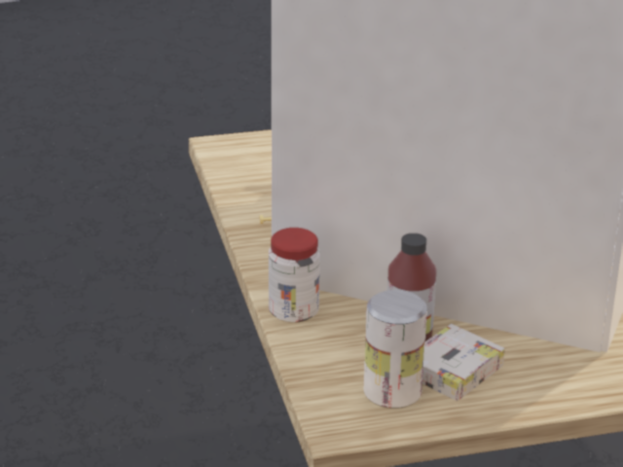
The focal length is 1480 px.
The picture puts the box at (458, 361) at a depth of 1.70 m.
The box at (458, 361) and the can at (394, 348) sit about 0.12 m from each other.
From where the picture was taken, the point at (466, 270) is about 1.78 m away.
